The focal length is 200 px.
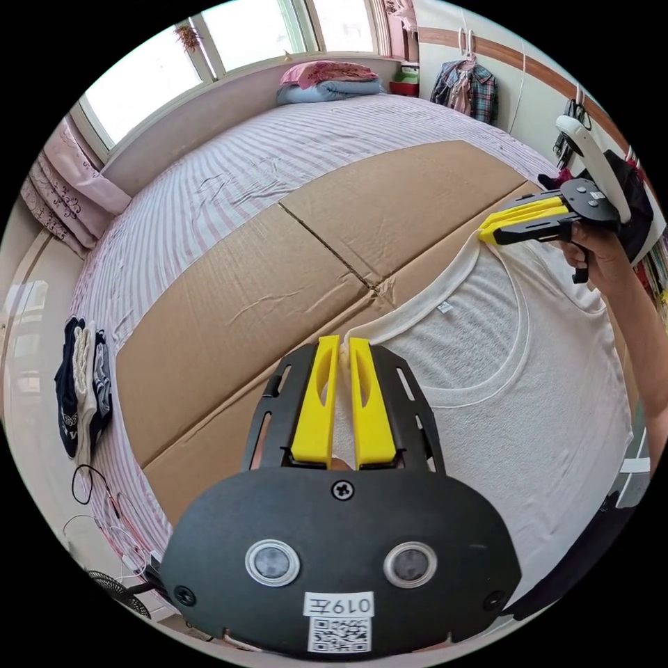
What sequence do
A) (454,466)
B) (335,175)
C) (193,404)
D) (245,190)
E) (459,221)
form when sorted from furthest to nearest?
(245,190), (335,175), (459,221), (193,404), (454,466)

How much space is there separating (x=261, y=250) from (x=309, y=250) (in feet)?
0.33

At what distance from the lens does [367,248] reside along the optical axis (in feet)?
1.03

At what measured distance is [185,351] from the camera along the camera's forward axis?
30.4 centimetres

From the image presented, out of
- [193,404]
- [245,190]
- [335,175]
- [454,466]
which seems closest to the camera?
[454,466]

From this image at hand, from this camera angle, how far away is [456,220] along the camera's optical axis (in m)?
0.32

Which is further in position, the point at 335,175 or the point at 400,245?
the point at 335,175

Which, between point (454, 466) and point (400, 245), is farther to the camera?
point (400, 245)

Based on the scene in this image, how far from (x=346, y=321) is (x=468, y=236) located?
0.30 m

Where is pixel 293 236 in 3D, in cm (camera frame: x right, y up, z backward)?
(-8.2, 19.2, -34.0)

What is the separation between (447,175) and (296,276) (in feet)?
1.61

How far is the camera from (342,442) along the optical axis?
22.5 centimetres

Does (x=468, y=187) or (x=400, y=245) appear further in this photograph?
(x=468, y=187)

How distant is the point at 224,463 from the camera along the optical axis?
0.24m

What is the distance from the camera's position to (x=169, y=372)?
11.72 inches

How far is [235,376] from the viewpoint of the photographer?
27.9 cm

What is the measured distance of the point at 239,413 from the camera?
263 mm

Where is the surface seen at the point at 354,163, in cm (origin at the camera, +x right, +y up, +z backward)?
(4.8, 46.5, -40.0)

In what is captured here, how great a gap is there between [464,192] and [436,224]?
18.4cm

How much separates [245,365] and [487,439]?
373 millimetres

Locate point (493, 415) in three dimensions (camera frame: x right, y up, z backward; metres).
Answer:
(0.219, -0.108, -0.208)

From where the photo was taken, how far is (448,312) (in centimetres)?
26.0

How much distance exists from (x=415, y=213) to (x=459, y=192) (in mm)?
178
